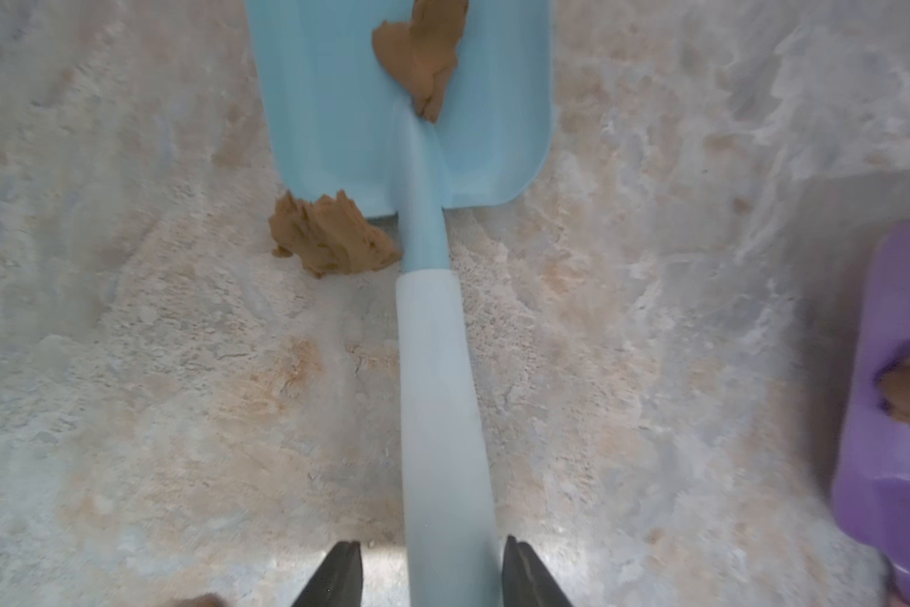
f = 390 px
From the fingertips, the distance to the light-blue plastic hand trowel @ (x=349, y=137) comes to 4.1 inches.
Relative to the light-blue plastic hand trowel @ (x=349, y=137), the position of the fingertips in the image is lower.
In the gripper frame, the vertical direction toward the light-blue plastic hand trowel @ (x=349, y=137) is up.
